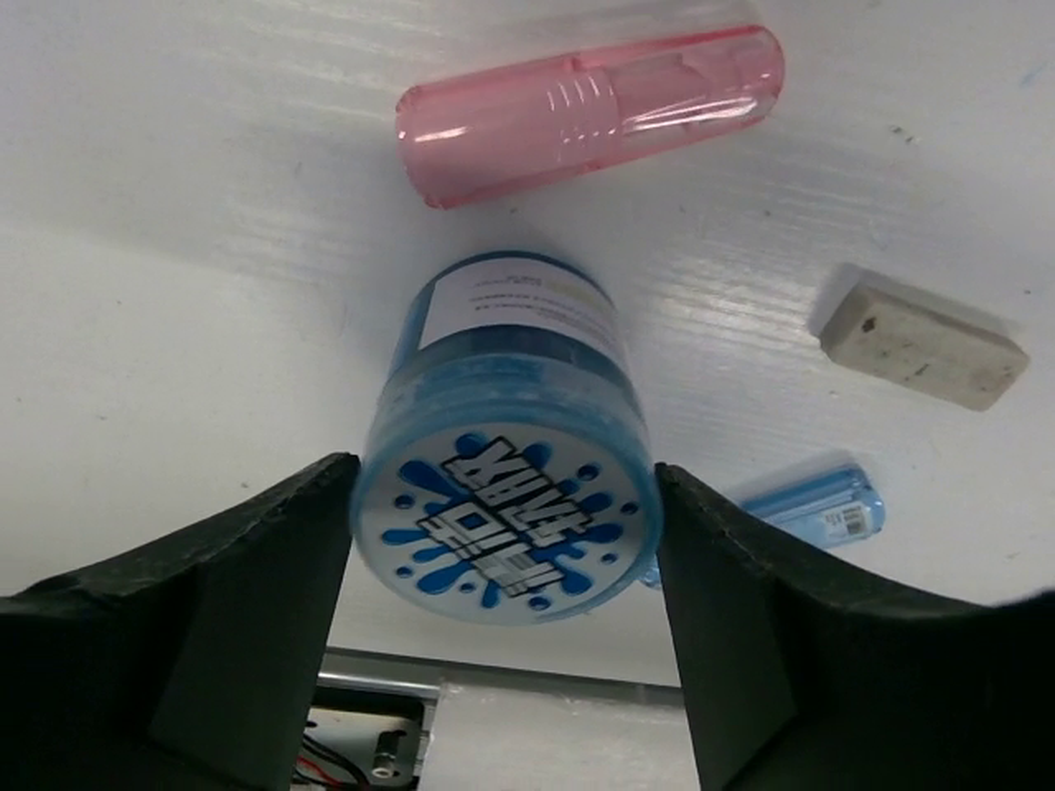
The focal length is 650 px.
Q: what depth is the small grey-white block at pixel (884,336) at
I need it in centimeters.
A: The depth is 17.2 centimeters.
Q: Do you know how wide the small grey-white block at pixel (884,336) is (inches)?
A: About 0.9 inches, judging by the image.
